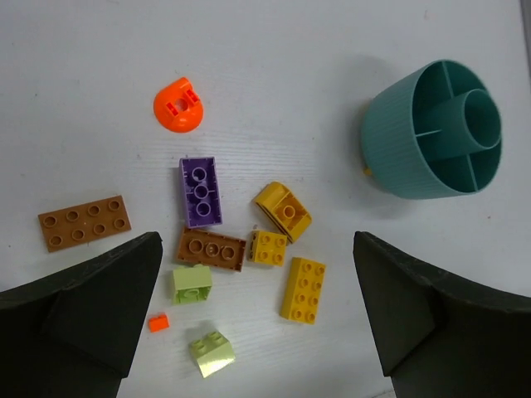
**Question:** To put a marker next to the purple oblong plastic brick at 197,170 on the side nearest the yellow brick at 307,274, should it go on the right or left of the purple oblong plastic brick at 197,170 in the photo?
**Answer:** right

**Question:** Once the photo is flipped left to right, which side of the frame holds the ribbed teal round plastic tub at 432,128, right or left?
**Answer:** left

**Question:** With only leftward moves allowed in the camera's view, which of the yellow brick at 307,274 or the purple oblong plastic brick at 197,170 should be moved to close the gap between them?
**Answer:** the yellow brick

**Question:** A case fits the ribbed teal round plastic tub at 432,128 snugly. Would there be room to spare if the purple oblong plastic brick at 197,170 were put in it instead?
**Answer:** yes

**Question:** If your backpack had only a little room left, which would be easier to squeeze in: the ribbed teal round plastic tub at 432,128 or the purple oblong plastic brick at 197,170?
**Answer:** the purple oblong plastic brick

